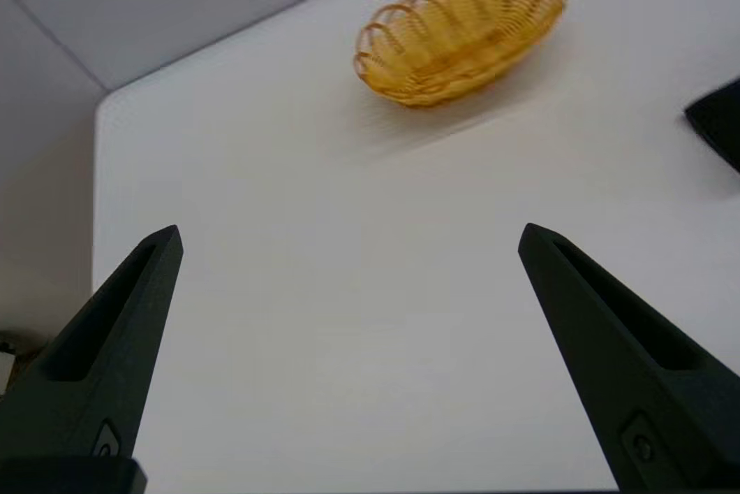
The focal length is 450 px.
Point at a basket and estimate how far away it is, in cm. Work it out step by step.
Position in the image: (456, 50)
Edges: (354, 53), (526, 53)
Span in pixels = 526 - 354 = 172 px
Real span: about 14.1 cm
Distance from the camera = focal length * real span / span in pixels = 450 * 14.1 / 172 = 36.9 cm
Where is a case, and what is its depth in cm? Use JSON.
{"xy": [732, 126], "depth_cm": 30.6}
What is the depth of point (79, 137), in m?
0.628
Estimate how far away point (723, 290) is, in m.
0.283
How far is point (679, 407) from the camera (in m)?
0.068
